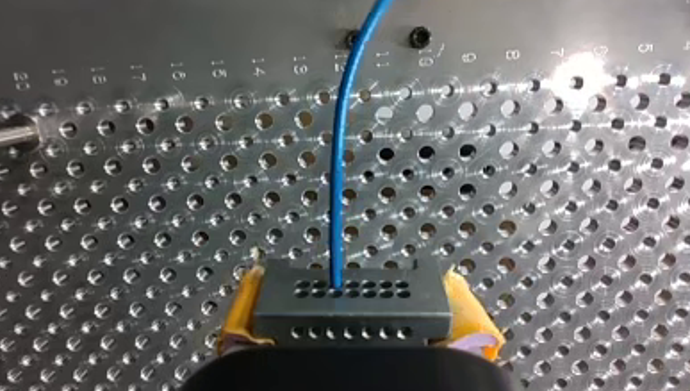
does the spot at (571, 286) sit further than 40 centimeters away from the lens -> no
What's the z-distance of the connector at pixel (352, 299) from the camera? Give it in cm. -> 11.0 centimeters
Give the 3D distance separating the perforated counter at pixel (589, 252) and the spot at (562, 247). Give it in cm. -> 1.4 centimeters
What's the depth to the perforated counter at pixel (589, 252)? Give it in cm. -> 27.5 centimeters
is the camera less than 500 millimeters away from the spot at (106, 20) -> yes
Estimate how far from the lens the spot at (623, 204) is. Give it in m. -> 0.268 meters
